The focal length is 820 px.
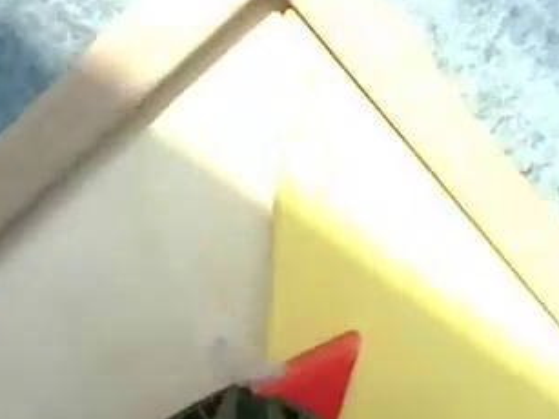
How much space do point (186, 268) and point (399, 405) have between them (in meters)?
0.041

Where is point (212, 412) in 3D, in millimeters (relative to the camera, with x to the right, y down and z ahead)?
(-10, 29, 116)

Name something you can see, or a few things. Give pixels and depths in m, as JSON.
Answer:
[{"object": "seated yellow triangle", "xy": [432, 370], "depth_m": 0.128}, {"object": "tray", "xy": [15, 186], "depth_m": 0.128}]

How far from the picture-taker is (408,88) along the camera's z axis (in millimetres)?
121

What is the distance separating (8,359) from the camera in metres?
0.137

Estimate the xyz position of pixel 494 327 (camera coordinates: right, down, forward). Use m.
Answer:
(0.034, 0.018, 0.126)

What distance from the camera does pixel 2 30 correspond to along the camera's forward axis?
128 millimetres

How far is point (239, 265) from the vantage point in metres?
0.132

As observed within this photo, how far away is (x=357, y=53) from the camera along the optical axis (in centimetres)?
12.1

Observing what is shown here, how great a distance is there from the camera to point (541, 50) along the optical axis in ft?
0.410

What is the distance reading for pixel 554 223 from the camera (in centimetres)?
12.5

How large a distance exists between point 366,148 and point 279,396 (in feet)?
0.131

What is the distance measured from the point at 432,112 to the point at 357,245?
0.90 inches

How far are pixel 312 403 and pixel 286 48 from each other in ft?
0.178

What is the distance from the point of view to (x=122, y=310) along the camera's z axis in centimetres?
13.5
